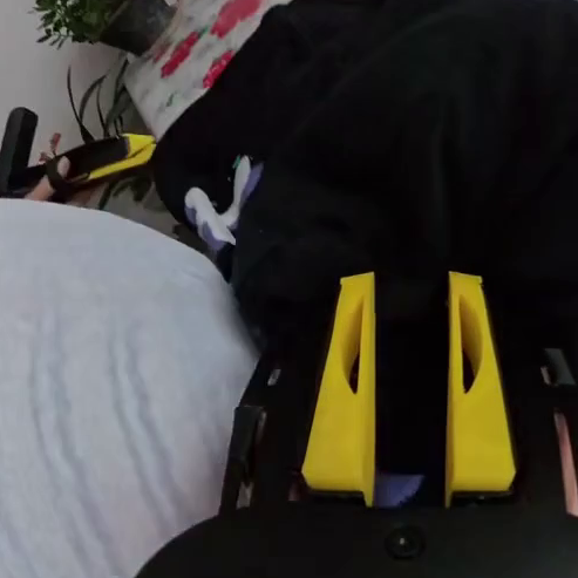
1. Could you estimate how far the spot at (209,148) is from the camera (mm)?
about 379 millimetres
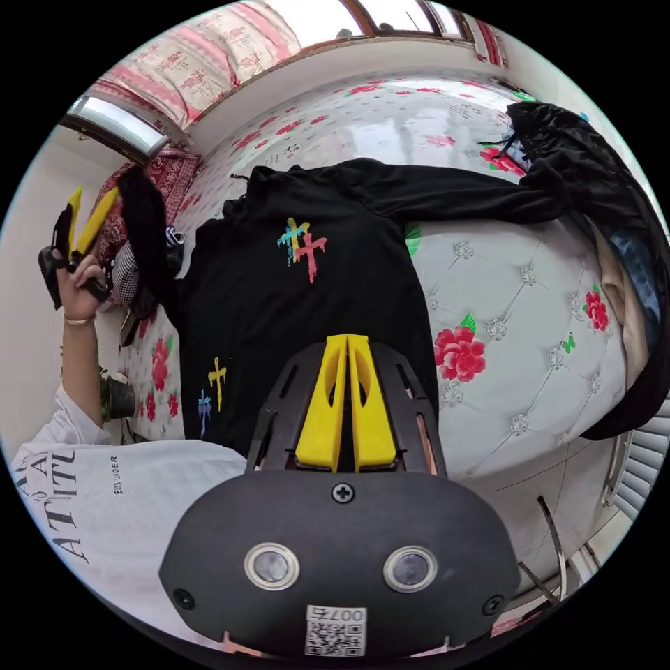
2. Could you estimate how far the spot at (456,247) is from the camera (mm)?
about 324 millimetres
